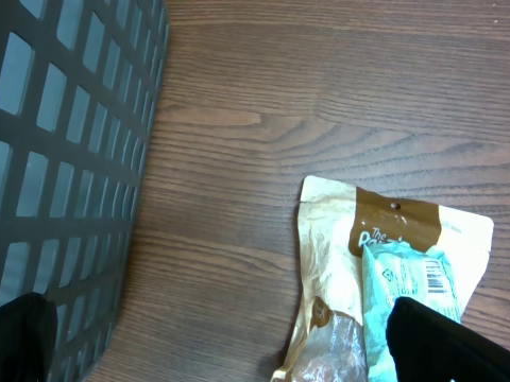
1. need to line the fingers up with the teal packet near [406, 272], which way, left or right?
Right.
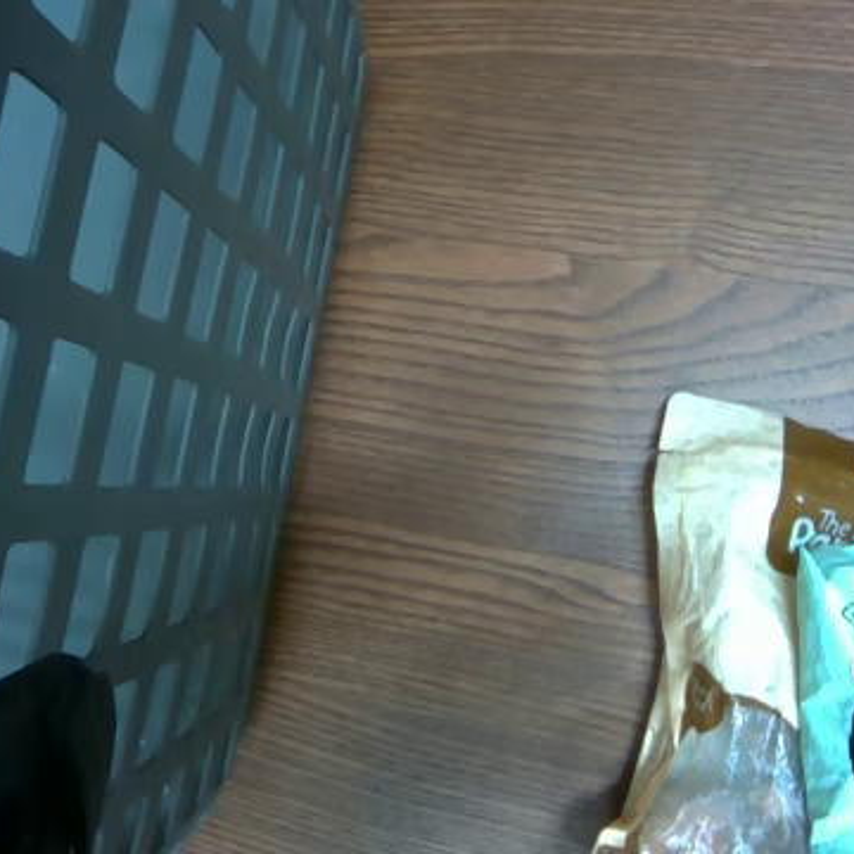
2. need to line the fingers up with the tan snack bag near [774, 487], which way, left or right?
Right.
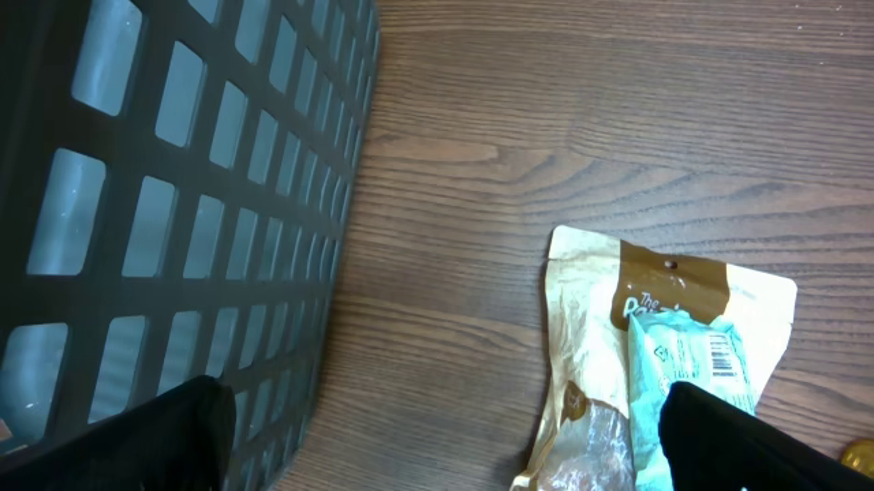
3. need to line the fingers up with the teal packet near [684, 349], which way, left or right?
Right.
